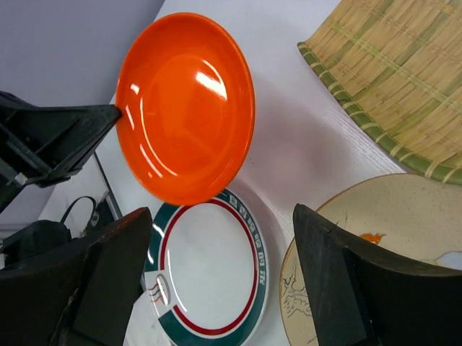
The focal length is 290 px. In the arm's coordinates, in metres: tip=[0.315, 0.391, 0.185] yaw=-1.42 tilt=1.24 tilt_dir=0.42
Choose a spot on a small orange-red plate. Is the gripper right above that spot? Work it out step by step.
Small orange-red plate: pixel (185, 100)
Going straight down, the gripper lands at: (327, 229)
Error right in the picture ≈ -0.060 m
Error up in the picture ≈ 0.098 m
Picture right, in the arm's axes = (cos(yaw), sin(yaw)) = (cos(-1.42), sin(-1.42)) = (0.150, -0.989)
Picture up, in the arm's axes = (-sin(yaw), cos(yaw)) = (0.989, 0.150)
Move = error right × picture right + error up × picture up = -0.060 × (0.150, -0.989) + 0.098 × (0.989, 0.150) = (0.088, 0.074) m
Target = tip + move = (0.315, 0.391) + (0.088, 0.074) = (0.403, 0.465) m
Distance to move = √(0.088² + 0.074²) = 0.115 m
Lined up (within 0.02 m)? 0.115 ≥ 0.02, so no
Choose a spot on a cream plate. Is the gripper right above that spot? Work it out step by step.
Cream plate: pixel (406, 213)
Going straight down, the gripper lands at: (327, 229)
Error right in the picture ≈ 0.067 m
Error up in the picture ≈ 0.007 m
Picture right, in the arm's axes = (cos(yaw), sin(yaw)) = (cos(-1.42), sin(-1.42)) = (0.150, -0.989)
Picture up, in the arm's axes = (-sin(yaw), cos(yaw)) = (0.989, 0.150)
Move = error right × picture right + error up × picture up = 0.067 × (0.150, -0.989) + 0.007 × (0.989, 0.150) = (0.017, -0.065) m
Target = tip + move = (0.315, 0.391) + (0.017, -0.065) = (0.332, 0.326) m
Distance to move = √(0.017² + (-0.065)²) = 0.067 m
Lined up (within 0.02 m)? 0.067 ≥ 0.02, so no
